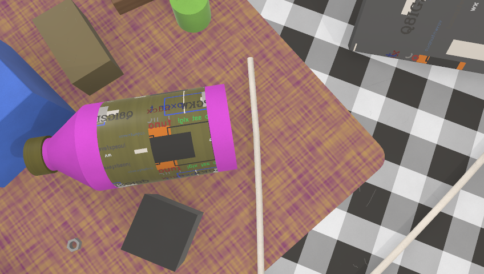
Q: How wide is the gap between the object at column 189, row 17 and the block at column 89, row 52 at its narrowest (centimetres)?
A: 6.8 centimeters.
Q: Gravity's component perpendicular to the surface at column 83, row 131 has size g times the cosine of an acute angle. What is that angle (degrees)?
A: 11 deg.
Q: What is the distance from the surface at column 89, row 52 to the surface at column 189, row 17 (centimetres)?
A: 8.9 centimeters.
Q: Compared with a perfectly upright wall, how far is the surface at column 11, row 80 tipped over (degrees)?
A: 90 deg.
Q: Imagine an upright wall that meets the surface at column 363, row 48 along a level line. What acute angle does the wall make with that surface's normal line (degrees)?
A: 48 deg.
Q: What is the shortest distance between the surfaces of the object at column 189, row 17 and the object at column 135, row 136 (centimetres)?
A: 6.8 centimeters.
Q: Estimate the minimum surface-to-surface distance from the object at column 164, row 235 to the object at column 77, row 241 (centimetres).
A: 4.7 centimeters.
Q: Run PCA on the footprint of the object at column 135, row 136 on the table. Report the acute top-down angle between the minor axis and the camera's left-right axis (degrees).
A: 79 deg.
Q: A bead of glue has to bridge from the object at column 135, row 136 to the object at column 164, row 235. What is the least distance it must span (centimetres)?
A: 0.8 centimeters.
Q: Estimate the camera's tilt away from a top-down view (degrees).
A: 10 deg.
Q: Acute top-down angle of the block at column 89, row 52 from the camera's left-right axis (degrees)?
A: 56 deg.
